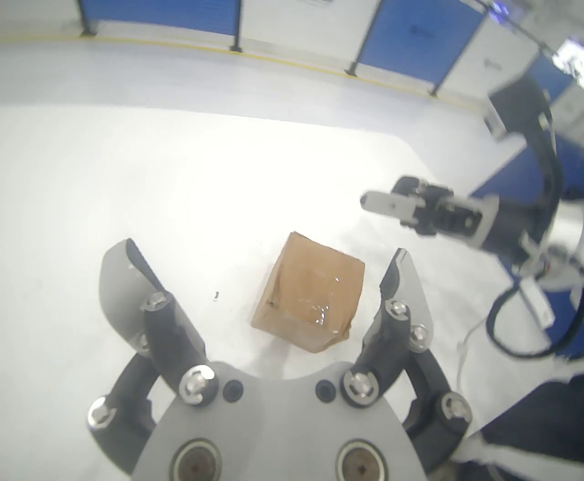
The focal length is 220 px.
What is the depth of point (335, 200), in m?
0.39
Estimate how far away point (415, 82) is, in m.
2.85
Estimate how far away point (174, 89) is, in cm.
166.9
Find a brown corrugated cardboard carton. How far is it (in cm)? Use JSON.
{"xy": [311, 294], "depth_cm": 18.1}
